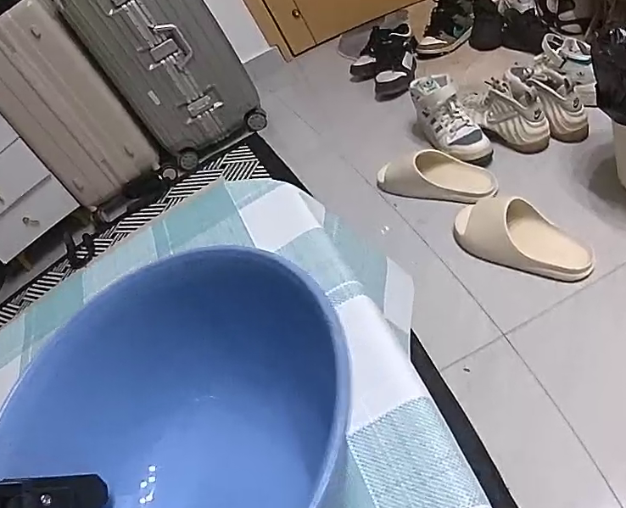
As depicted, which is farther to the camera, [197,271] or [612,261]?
[612,261]

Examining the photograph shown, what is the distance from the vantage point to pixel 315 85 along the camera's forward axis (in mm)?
1712

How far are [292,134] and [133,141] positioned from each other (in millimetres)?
472

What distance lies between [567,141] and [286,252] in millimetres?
923

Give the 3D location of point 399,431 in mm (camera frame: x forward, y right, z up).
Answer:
(220, 40, -77)

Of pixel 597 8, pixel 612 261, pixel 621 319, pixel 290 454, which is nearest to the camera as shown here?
pixel 290 454

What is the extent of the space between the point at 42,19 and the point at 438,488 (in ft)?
4.89

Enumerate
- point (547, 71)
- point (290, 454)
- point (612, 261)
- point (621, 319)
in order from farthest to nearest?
point (547, 71), point (612, 261), point (621, 319), point (290, 454)

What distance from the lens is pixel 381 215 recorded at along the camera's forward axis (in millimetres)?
1063

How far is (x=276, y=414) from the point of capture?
221 mm

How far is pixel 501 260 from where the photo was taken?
2.772 feet

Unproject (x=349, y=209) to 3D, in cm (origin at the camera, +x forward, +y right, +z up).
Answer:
(112.0, 7.8, 9.8)

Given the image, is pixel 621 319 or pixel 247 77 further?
pixel 247 77

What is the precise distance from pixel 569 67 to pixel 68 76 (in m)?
1.28

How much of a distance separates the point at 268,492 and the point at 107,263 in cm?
29.3

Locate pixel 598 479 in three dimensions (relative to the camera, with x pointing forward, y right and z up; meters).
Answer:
(0.536, 0.367, -0.251)

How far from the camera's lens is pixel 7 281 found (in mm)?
1653

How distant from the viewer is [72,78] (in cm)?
132.8

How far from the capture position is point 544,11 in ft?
4.63

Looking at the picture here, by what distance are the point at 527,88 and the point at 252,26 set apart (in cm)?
122.9

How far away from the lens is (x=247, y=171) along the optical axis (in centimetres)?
142.7

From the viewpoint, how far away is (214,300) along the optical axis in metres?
0.22

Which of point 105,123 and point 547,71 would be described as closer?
point 547,71
